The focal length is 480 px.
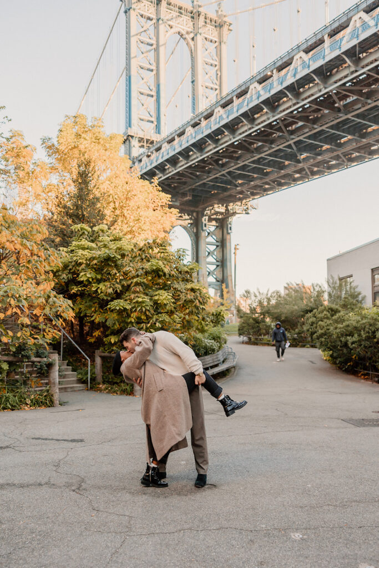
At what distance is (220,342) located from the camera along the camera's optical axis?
17.5 metres

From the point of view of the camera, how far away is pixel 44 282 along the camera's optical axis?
9.14 meters

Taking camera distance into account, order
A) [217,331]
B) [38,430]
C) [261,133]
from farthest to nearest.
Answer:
[261,133], [217,331], [38,430]

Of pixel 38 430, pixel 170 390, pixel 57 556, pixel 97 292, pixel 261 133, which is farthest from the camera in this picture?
pixel 261 133

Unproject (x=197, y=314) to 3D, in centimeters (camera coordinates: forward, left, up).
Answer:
(1238, -20, -77)

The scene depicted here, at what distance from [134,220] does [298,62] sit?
2002 cm

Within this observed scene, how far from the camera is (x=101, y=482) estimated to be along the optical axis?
15.2 feet

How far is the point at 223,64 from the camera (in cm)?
6669

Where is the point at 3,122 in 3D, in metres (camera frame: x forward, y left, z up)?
(17.69, 6.83, 5.90)

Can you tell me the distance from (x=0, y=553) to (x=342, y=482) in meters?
2.98

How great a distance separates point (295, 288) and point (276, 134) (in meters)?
19.4

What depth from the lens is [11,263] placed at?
31.6 ft

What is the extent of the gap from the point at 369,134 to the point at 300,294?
21.1 metres

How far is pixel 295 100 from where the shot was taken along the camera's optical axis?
34.9 m

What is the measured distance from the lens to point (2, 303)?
320 inches

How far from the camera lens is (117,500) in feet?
13.5

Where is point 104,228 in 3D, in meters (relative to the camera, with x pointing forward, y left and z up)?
(14.51, 2.55, 1.66)

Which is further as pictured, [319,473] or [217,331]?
[217,331]

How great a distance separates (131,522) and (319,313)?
16026mm

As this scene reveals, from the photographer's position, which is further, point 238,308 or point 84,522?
point 238,308

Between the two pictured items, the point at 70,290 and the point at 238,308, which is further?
the point at 238,308

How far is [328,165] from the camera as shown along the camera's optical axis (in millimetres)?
51406

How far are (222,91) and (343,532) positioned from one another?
7005cm
